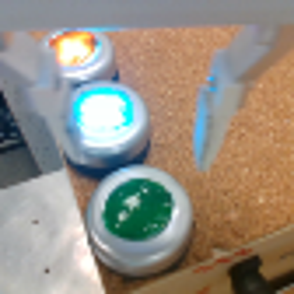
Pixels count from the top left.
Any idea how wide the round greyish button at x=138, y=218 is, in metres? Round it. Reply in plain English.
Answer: The width across the round greyish button at x=138, y=218 works out to 0.06 metres.
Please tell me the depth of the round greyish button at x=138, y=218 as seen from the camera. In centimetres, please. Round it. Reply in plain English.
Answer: The round greyish button at x=138, y=218 lies at roughly 22 centimetres from the camera.
